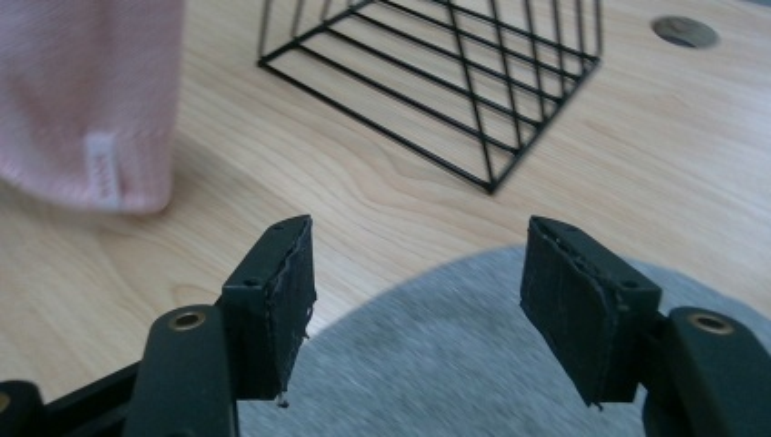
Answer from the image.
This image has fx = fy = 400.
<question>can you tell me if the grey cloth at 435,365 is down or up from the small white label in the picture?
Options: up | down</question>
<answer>down</answer>
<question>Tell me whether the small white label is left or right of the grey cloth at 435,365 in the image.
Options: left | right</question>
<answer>left</answer>
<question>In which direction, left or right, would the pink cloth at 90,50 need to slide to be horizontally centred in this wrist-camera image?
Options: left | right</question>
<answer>right</answer>
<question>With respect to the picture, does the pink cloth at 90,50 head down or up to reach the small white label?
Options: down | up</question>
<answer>down</answer>
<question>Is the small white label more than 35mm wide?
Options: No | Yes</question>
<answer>No</answer>
